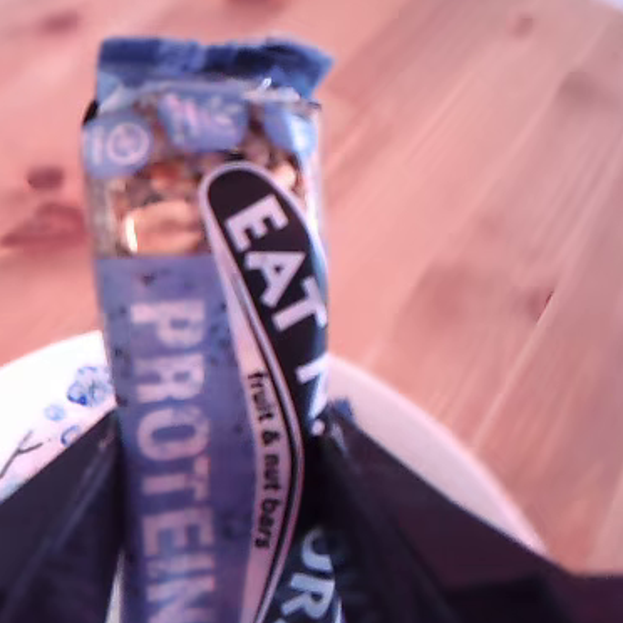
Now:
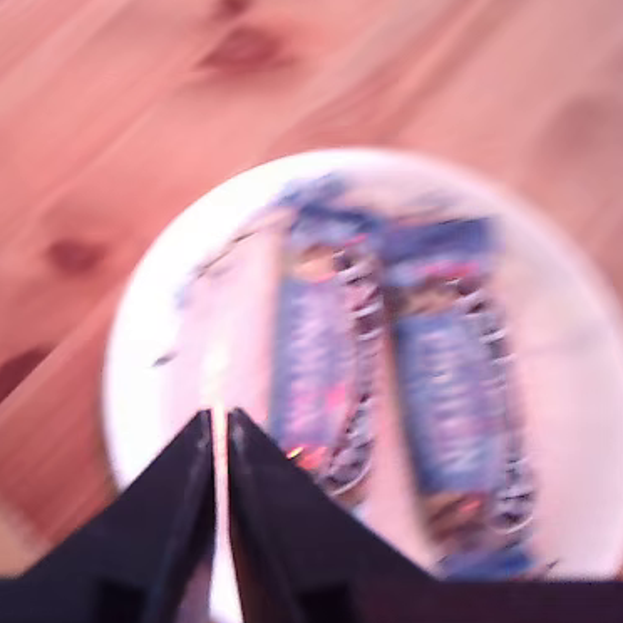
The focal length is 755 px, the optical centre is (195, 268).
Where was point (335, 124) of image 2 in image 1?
hidden
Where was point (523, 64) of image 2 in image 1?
[372, 233]
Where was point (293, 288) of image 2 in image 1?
hidden
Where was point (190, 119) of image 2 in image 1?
out of view
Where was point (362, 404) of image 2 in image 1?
out of view
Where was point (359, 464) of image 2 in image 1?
out of view
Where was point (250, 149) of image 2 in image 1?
[53, 339]
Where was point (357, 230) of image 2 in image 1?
hidden
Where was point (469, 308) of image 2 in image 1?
hidden
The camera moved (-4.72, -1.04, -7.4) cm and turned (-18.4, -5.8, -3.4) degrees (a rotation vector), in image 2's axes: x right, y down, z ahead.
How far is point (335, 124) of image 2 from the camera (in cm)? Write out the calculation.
In image 1: hidden, so can't triangulate
Estimated depth ≈ 34.8 cm
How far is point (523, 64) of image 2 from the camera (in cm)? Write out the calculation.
In image 1: (372, 233)
Lens distortion: small
With the camera's turn undone = (372, 233) rotated by (18.4, 5.8, 3.4) degrees = (481, -13)
Disparity in y = -13 - 64 = -77 px
Pixels from centre = -13 - 268 = -281 px
Depth = (focal length × move down - pixels from centre × move ahead) / disparity = (755 × (-1.04) - (-281) × (-7.4)) / (-77) = (-785.2 - 2079.4) / (-77) = -2864.6 / (-77) = 37.2 cm
